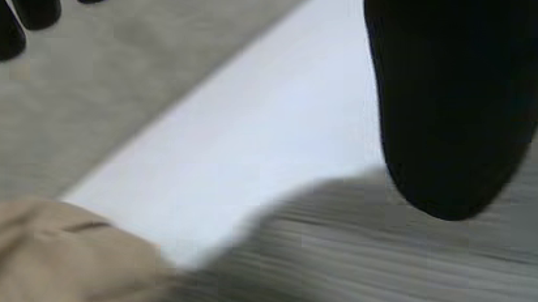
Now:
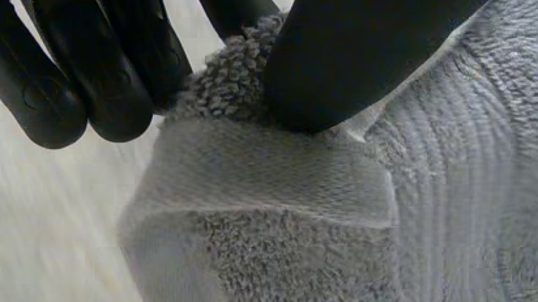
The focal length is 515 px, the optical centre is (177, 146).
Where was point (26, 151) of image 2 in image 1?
out of view
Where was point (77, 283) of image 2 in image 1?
out of view
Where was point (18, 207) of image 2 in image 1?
out of view
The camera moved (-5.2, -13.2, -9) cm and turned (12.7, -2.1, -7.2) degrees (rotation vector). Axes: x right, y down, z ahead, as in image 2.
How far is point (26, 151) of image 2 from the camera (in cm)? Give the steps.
In image 1: out of view, so can't triangulate
Depth ≈ 61.5 cm
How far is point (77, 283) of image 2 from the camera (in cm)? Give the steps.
In image 1: out of view, so can't triangulate
Depth ≈ 64.6 cm
